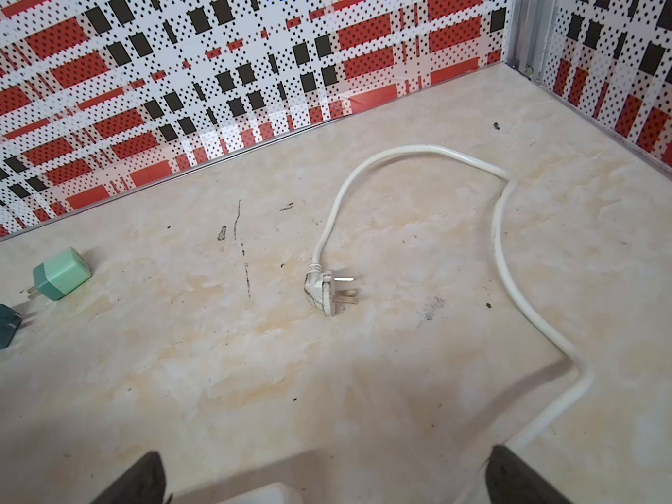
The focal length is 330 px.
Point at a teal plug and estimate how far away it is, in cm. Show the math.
Pixel: (64, 270)
Edge pixels: (46, 260), (67, 293)
Span in pixels = √((67 − 46)² + (293 − 260)²) = 39 px
Real span ≈ 4.1 cm
Depth = focal length × real span / span in pixels = 330 × 4.1 / 39 = 34.7 cm
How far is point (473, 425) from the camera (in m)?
0.185
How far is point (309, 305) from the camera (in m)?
0.266
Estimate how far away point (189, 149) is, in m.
0.506
